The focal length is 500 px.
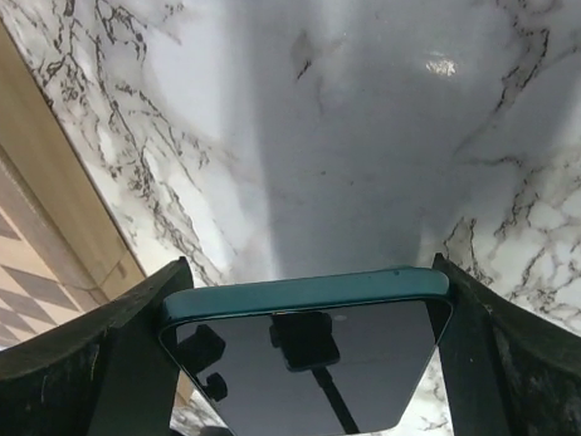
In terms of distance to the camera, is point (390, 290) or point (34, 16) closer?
point (390, 290)

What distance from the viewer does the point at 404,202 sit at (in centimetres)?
14.8

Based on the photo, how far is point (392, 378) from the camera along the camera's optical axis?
149 mm

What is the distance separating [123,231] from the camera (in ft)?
0.745

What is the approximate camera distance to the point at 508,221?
137 millimetres

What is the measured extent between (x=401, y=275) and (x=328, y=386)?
0.057 metres

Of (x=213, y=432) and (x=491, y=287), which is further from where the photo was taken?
(x=213, y=432)

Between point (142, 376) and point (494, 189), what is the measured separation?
10.0 cm

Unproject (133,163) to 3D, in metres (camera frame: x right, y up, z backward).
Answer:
(-0.057, 0.020, -0.185)

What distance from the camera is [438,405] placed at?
0.813 feet

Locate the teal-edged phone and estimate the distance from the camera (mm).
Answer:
[306,363], 134 mm

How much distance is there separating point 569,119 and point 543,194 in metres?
0.024

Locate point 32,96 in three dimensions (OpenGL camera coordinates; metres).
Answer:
(-0.085, 0.040, -0.169)

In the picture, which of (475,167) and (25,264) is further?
(25,264)

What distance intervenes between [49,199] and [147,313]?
0.095 meters

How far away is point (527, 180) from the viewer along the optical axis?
0.124 metres

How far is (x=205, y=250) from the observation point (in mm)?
213

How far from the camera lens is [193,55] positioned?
0.446 feet
